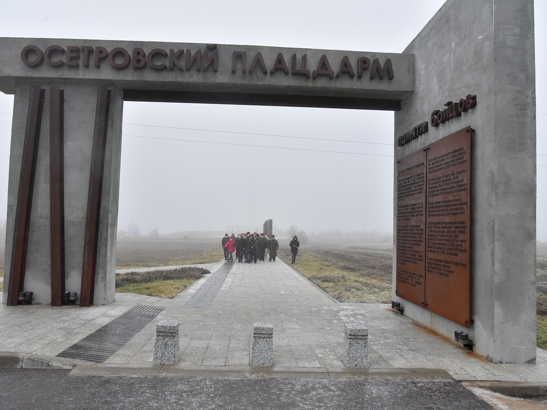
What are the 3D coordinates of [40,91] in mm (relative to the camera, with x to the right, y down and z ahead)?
(-5697, -2768, 9243)

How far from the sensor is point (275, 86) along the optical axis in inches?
359

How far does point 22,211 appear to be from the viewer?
29.4ft

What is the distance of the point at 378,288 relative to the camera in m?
14.6

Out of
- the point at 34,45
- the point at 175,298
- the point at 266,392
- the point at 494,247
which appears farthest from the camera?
the point at 175,298

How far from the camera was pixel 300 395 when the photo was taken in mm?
4653

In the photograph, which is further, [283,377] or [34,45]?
[34,45]

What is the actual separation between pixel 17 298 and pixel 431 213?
374 inches

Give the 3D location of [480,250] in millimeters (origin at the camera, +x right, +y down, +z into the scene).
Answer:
(3377, 740, 6249)

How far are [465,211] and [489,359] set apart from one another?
93.3 inches

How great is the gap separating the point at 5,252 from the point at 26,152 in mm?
2474

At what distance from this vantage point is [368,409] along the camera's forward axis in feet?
14.3

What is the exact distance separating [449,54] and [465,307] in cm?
477

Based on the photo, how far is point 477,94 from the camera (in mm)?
6524

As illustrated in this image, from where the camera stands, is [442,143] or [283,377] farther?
[442,143]

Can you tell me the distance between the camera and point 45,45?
906cm

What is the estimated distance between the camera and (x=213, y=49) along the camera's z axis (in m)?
9.03

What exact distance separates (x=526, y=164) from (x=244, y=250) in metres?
19.9

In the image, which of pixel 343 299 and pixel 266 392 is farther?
pixel 343 299

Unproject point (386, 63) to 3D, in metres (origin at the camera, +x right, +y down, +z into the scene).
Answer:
(2.68, -3.34, 9.04)

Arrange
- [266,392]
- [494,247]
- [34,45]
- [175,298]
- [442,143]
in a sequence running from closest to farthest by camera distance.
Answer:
[266,392] → [494,247] → [442,143] → [34,45] → [175,298]

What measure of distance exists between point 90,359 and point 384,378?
4.25 m

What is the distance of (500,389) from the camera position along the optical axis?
5.01 meters
